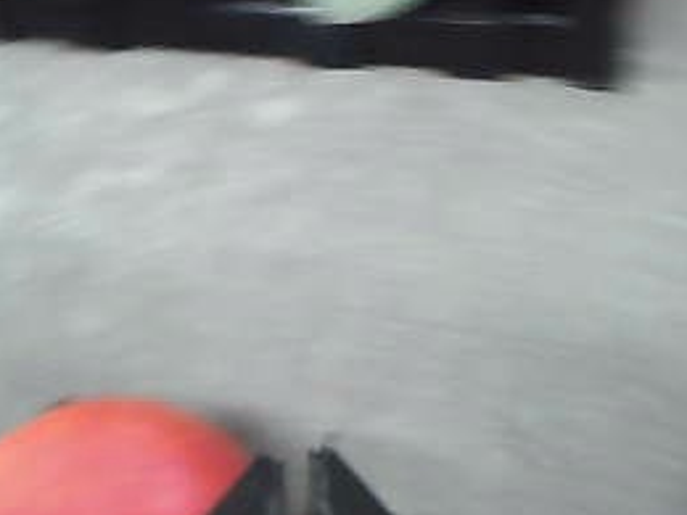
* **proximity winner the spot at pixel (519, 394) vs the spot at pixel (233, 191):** spot at pixel (519, 394)
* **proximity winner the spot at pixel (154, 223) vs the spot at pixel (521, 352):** spot at pixel (521, 352)
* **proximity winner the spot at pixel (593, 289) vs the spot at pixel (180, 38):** spot at pixel (593, 289)
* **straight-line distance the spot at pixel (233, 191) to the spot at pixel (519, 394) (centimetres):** 11.2
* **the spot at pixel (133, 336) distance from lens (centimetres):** 34.5
